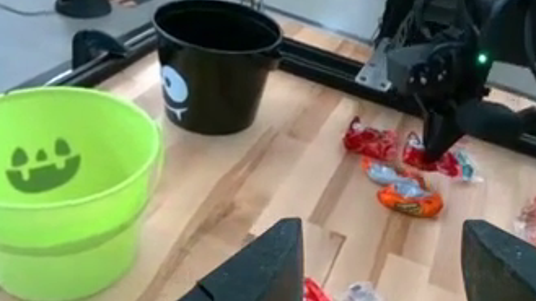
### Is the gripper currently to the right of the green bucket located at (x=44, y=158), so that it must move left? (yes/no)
yes

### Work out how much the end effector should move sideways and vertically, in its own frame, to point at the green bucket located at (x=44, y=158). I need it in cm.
26.2cm left, 10.5cm down

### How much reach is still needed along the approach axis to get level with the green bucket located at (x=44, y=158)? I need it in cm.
32.3cm

